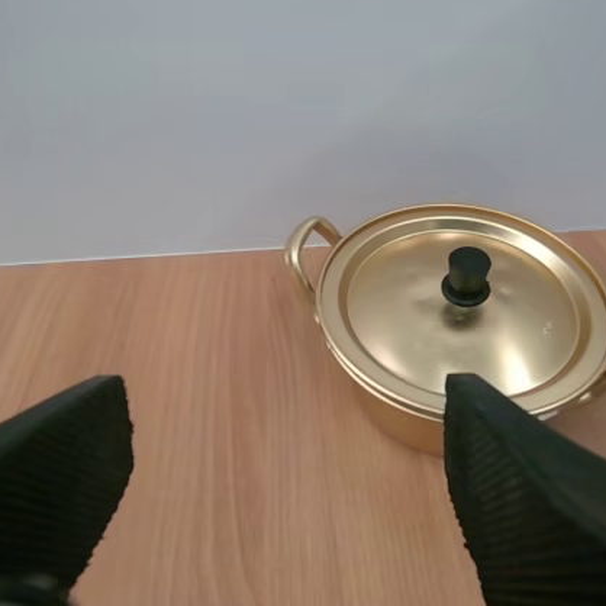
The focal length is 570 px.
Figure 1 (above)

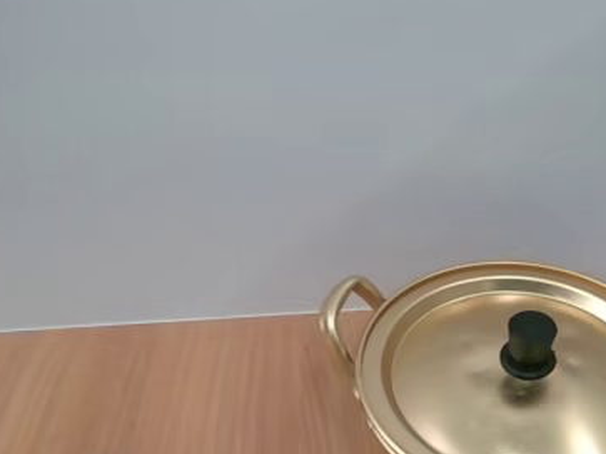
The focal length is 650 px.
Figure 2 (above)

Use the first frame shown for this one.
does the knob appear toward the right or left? Right
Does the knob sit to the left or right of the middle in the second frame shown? Right
